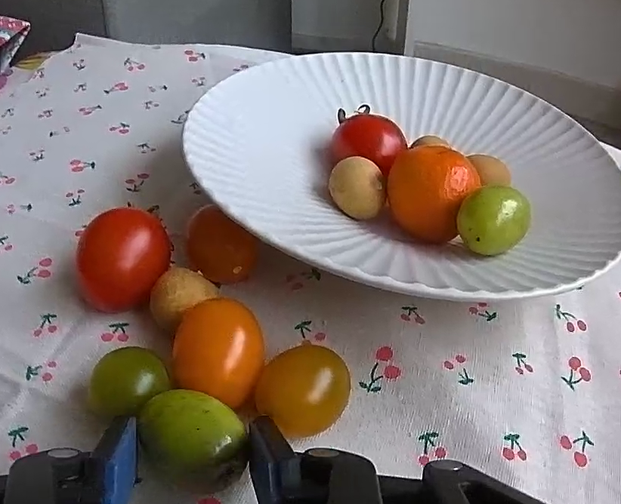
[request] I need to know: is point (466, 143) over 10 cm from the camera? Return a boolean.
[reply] true
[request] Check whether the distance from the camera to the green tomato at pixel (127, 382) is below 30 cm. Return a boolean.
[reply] true
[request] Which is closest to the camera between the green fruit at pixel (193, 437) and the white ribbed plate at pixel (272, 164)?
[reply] the green fruit
